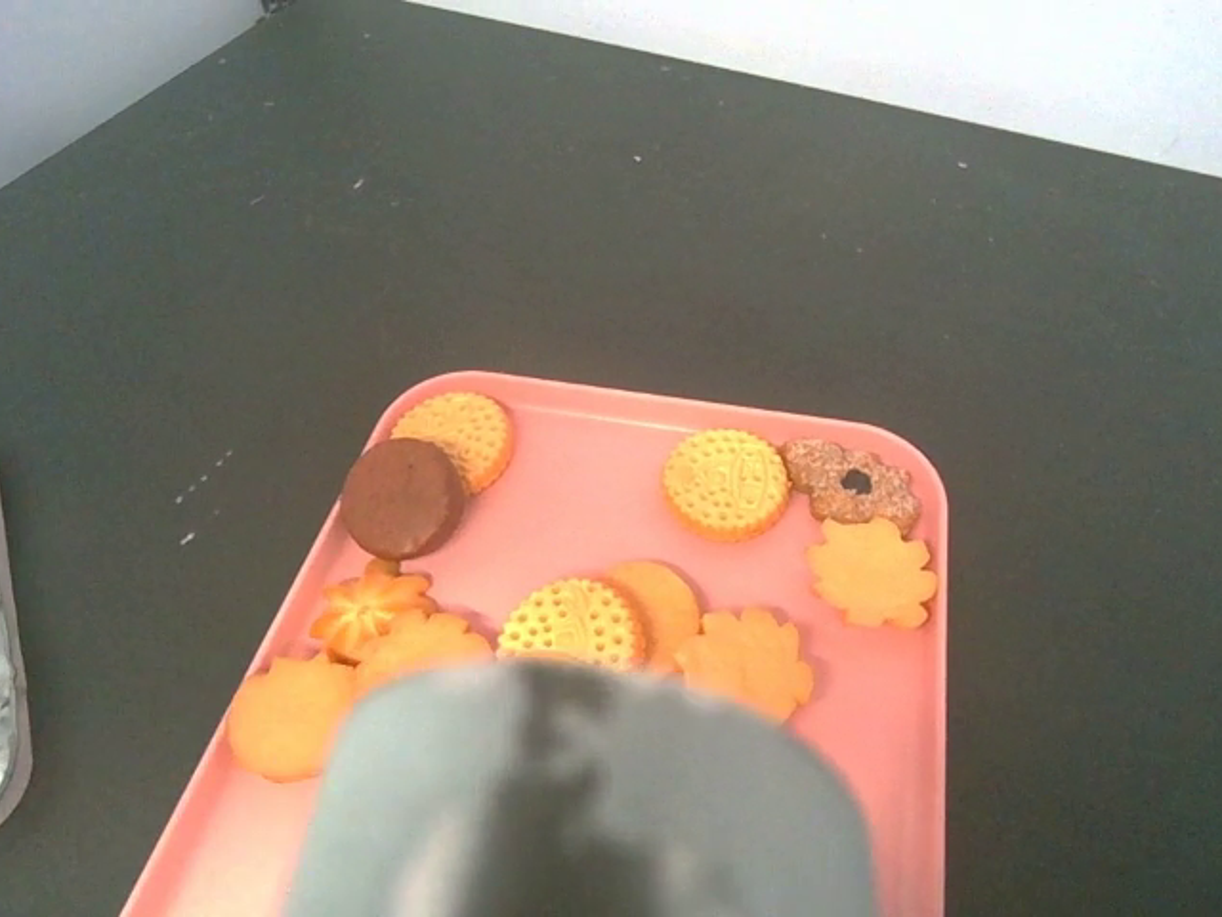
What does the orange cookie at column 875, row 583 measure across, in mm? -> 40
Between the dark brown cookie at column 403, row 497 and the orange cookie at column 875, row 583, what's the distance, in mm? -> 166
Before I do anything, I need to know how wide the dark brown cookie at column 403, row 497 is. Answer in mm. -> 43
